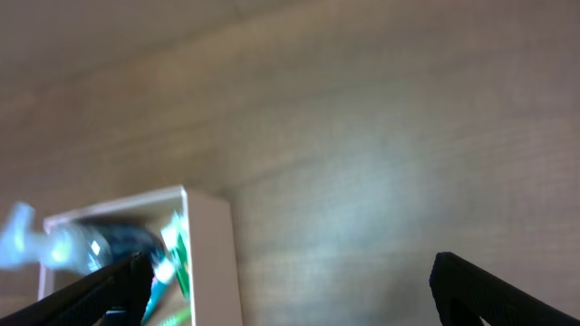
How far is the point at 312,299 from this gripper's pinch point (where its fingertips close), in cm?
27.4

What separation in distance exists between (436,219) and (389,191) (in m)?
0.058

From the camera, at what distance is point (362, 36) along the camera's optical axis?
0.404 meters

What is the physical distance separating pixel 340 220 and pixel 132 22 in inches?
16.60

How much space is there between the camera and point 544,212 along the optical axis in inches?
11.77

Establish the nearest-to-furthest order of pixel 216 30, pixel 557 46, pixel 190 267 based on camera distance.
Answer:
pixel 190 267 < pixel 557 46 < pixel 216 30

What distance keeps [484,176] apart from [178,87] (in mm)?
438

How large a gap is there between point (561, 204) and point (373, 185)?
185 millimetres

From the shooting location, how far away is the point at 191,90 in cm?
46.0

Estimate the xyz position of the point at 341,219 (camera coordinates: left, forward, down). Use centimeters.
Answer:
(-6.4, 35.1, 6.9)

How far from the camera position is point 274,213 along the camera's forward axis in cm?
37.5

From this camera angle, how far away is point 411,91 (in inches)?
14.44

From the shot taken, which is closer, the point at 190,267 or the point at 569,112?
the point at 190,267

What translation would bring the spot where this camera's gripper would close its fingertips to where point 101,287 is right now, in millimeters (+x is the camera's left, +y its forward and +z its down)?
(45, -24, -4)

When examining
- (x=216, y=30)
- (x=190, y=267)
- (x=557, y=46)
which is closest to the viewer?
(x=190, y=267)

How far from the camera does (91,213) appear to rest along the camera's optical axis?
32.8 centimetres

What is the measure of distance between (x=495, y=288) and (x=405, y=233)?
0.914 feet

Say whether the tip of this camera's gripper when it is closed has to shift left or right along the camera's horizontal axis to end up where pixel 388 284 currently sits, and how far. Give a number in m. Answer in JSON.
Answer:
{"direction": "right", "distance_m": 0.111}

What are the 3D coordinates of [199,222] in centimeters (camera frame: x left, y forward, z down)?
(9.2, 31.0, 6.4)

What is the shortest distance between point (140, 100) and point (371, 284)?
0.440 m

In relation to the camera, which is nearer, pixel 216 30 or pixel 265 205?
pixel 265 205

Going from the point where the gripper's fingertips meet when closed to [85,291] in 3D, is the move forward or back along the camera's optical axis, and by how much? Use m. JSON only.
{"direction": "back", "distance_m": 0.028}

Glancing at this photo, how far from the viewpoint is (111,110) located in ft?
1.624

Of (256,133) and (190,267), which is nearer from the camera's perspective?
(190,267)

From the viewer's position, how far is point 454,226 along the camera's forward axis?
31.7 centimetres

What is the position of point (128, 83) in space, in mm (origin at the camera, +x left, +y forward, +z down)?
(272, 500, -134)

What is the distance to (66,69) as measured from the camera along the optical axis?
521 millimetres
